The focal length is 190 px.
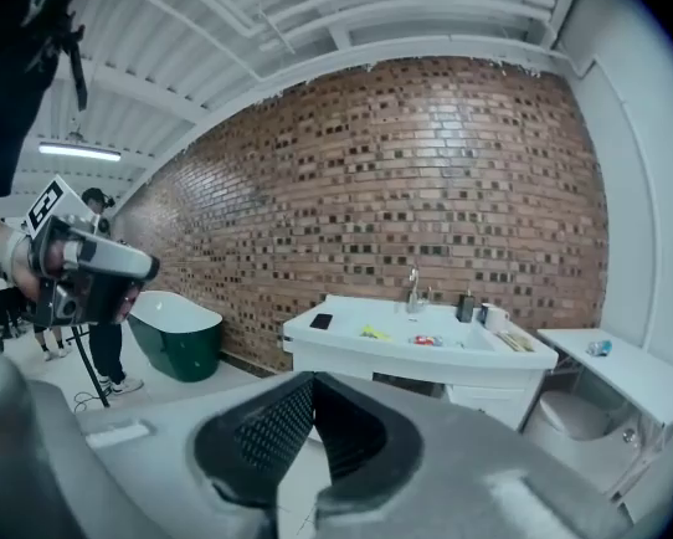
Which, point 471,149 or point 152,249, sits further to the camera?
point 152,249

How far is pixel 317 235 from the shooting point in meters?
1.037

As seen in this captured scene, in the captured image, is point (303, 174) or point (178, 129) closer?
point (303, 174)

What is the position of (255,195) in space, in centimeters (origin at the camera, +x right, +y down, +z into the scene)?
(-55.5, -51.9, 116.2)

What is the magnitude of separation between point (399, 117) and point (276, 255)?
3.533ft

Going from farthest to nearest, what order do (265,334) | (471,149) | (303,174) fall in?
(265,334), (303,174), (471,149)

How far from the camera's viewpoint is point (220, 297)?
1384 millimetres

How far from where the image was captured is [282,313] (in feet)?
3.839

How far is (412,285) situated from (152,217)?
3.156 metres

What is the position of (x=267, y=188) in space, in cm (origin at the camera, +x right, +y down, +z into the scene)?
(-44.9, -54.6, 112.3)

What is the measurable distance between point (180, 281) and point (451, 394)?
2.376 metres

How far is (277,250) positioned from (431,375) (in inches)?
40.61

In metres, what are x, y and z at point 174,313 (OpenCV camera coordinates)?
(-1.611, 0.435, 1.423)

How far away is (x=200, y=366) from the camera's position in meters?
1.101

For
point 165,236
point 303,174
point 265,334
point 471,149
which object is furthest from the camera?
point 165,236

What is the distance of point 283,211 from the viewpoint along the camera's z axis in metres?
1.096

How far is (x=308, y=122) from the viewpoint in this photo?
982 mm

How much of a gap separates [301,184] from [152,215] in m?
2.464

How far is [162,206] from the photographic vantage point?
1678mm

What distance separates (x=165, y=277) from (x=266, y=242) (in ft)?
5.823

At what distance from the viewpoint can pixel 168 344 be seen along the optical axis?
95.4 centimetres

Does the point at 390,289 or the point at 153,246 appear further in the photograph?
the point at 153,246

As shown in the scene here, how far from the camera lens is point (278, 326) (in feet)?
3.912
